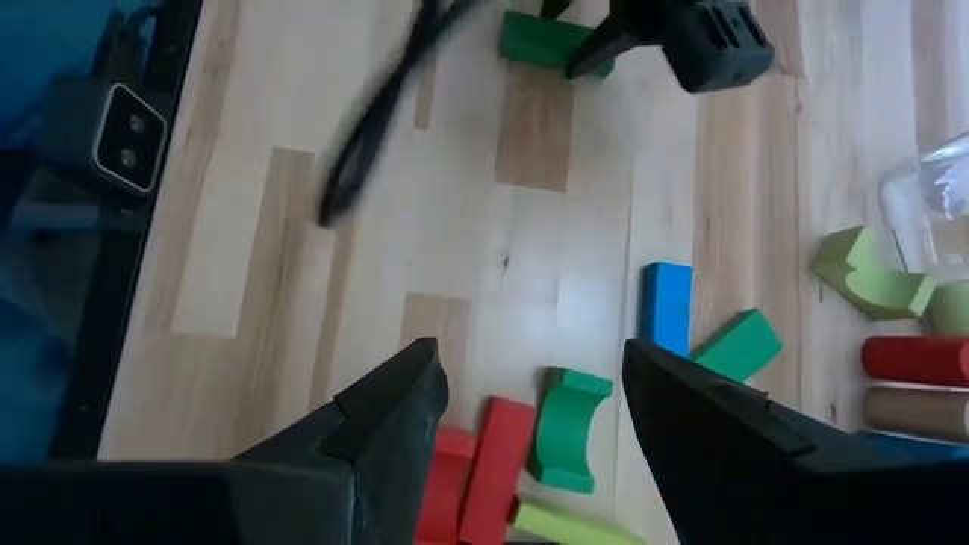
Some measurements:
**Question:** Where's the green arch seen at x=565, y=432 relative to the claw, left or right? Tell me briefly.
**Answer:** Right!

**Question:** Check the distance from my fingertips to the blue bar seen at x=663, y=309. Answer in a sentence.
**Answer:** That's about 201 mm.

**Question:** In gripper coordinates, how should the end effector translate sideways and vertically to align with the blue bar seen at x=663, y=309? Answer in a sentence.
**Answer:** Go 90 mm right and 64 mm down.

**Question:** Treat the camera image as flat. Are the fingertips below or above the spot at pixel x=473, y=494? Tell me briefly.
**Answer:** In the camera image, the fingertips are above the spot at pixel x=473, y=494.

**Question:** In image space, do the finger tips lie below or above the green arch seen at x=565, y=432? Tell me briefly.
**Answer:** In the picture, the finger tips are above the green arch seen at x=565, y=432.

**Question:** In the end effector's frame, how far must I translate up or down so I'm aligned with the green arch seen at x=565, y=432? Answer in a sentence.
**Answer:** Move the gripper 115 mm down.

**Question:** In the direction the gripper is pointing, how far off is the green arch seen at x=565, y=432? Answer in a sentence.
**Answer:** That'd be 120 mm.

